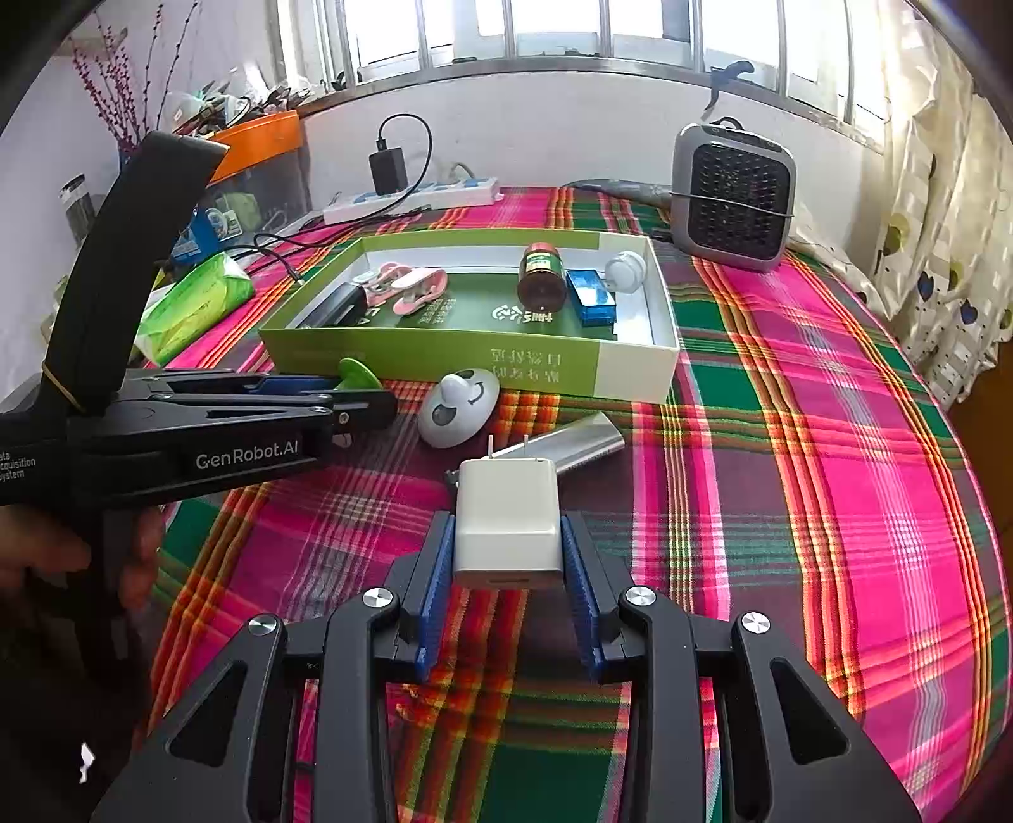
the white charger, width
A. 2.0 cm B. 3.1 cm C. 4.8 cm
Answer: B
Which has the larger depth value, the box at pixel [416, 347] or the white charger?
A. the box B. the white charger
Answer: A
depth from camera for the grey heater
A. 23.9 cm B. 13.0 cm
Answer: A
